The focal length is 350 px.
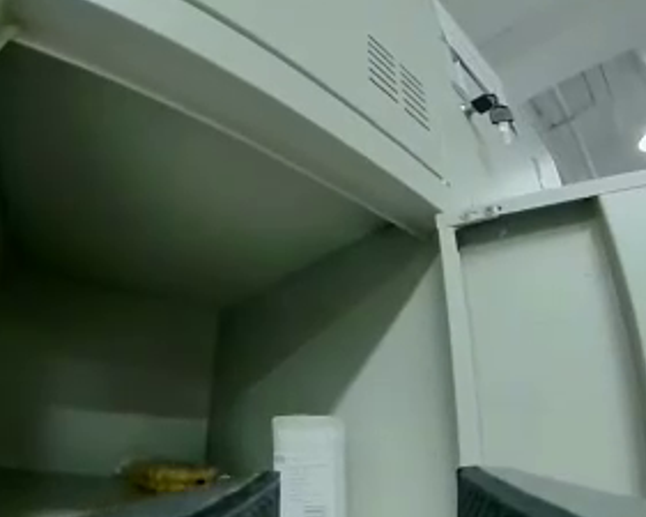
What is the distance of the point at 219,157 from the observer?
19.1 centimetres

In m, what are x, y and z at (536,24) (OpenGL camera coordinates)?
(0.969, 1.163, -1.335)

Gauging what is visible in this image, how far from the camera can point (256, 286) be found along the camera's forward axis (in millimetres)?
414

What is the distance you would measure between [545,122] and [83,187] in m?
5.098

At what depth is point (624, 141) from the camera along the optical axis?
369.4cm

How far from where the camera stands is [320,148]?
17.7 centimetres

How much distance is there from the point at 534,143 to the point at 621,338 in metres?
0.639

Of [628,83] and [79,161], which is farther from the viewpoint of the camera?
[628,83]

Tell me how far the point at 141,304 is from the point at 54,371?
139 mm

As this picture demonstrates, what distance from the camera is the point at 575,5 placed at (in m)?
1.188

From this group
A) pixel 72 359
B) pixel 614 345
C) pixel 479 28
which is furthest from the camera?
pixel 479 28

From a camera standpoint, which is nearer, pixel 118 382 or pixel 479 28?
pixel 118 382

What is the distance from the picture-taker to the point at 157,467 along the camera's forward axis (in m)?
0.309

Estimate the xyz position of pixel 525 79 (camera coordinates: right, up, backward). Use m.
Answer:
(0.926, 0.885, -1.413)

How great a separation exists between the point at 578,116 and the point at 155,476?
17.309ft

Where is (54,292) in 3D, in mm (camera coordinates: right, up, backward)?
(-332, -33, -381)

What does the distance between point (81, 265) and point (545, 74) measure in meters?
1.844

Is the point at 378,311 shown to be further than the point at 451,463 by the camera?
Yes

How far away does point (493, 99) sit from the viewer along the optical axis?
31.7cm

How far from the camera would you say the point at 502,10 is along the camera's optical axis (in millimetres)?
1359

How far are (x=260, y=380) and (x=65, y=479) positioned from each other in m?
0.240

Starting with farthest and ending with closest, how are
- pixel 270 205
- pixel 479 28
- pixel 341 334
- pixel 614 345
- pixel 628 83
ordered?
pixel 628 83 → pixel 479 28 → pixel 341 334 → pixel 270 205 → pixel 614 345

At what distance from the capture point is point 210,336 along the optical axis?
0.498 meters
